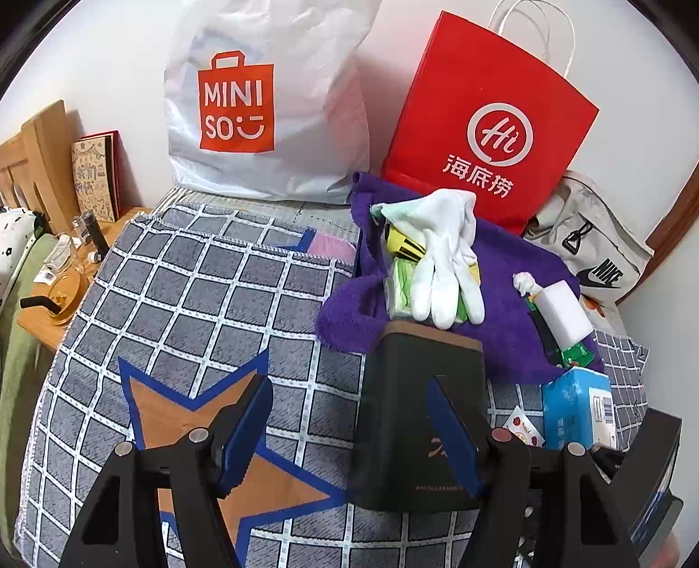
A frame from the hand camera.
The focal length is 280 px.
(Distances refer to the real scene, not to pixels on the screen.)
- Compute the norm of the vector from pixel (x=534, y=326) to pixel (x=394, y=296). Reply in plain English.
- Looks like 8.0 in.
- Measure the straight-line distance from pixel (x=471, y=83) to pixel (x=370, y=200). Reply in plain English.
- My estimate is 7.3 in.
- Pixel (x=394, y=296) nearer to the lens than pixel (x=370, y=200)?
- yes
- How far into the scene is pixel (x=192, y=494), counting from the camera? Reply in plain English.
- It's about 1.7 in away.
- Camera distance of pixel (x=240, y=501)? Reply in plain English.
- 5.2 in, roughly.
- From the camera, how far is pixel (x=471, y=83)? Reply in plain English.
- Its depth is about 8.8 in.
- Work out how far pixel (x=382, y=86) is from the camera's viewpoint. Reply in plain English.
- 13.0 in.
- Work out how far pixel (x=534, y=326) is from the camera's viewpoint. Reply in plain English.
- 11.5 in or so.
